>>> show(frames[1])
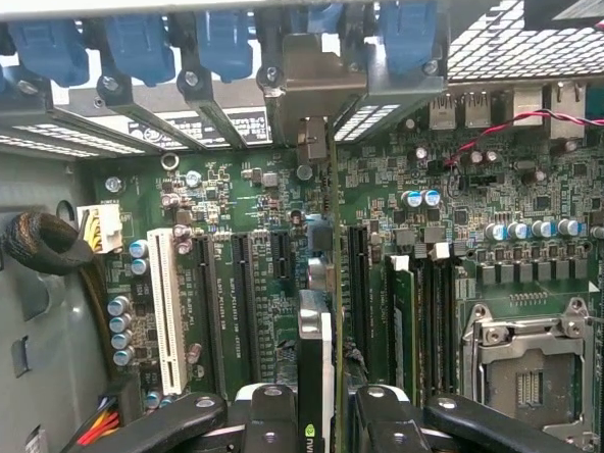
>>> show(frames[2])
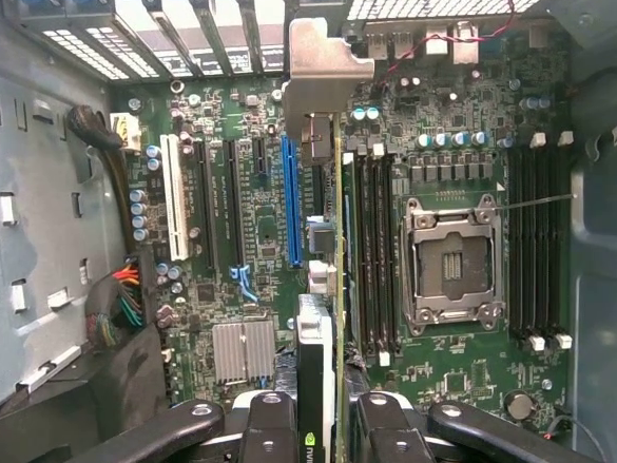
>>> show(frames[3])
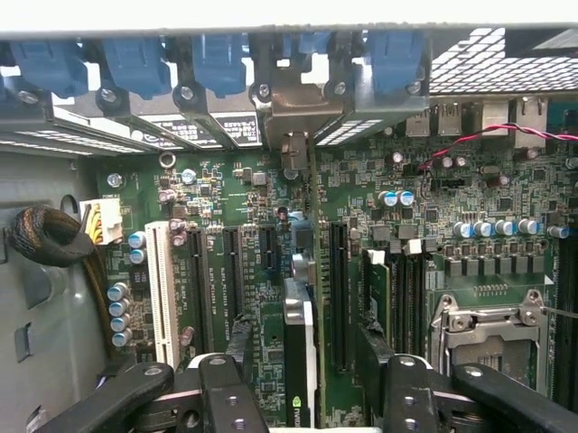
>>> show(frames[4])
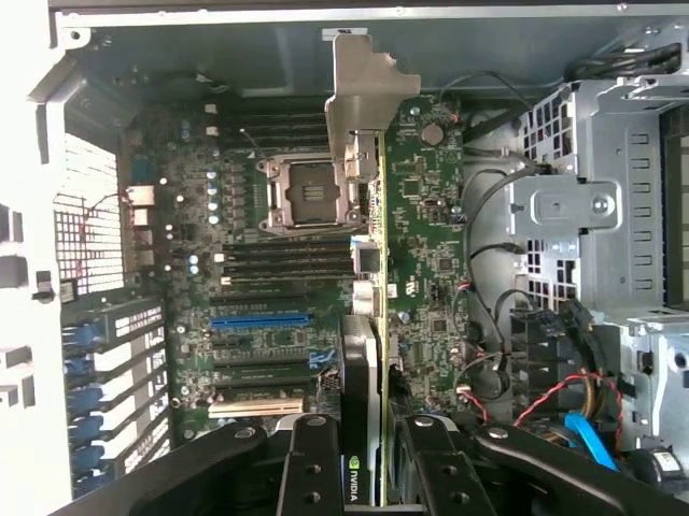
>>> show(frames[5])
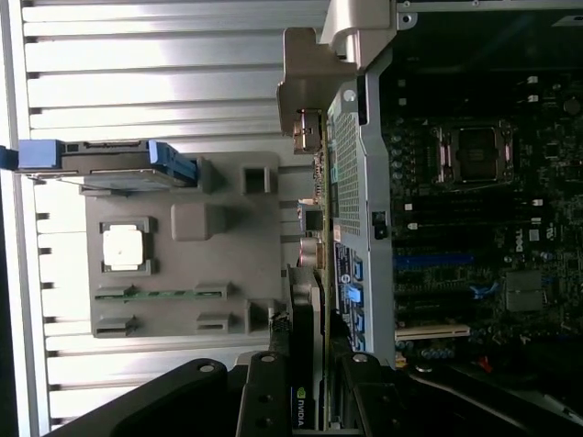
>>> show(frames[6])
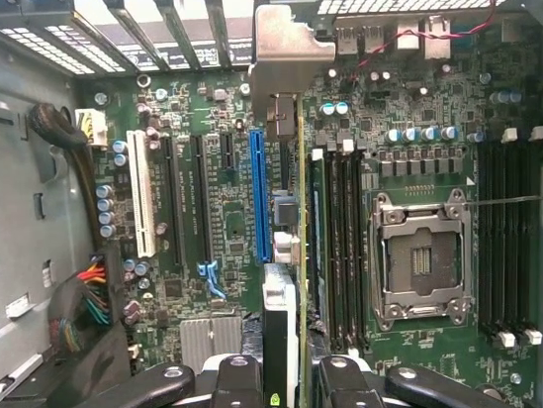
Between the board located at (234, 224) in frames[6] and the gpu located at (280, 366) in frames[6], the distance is 163 mm.
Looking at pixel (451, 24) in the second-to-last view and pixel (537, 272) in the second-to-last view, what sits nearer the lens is pixel (451, 24) in the second-to-last view.
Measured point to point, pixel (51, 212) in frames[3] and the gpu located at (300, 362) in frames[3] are 127 mm apart.
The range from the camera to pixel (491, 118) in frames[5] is 407 mm.
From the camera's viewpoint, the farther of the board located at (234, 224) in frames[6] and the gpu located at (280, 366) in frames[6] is the board.
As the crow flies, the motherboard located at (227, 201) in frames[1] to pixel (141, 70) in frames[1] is 123 mm.
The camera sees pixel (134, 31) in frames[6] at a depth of 189 mm.
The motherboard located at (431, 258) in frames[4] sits 404 mm from the camera.
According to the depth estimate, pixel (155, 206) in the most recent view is 274 mm from the camera.
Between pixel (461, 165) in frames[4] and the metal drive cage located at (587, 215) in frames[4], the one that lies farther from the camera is pixel (461, 165) in frames[4].
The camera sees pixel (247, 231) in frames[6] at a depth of 280 mm.
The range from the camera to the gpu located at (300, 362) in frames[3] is 144 mm.
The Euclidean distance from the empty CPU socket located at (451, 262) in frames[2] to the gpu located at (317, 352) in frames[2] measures 211 mm.
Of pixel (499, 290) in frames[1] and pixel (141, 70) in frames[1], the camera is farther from pixel (499, 290) in frames[1].
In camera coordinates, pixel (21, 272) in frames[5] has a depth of 410 mm.
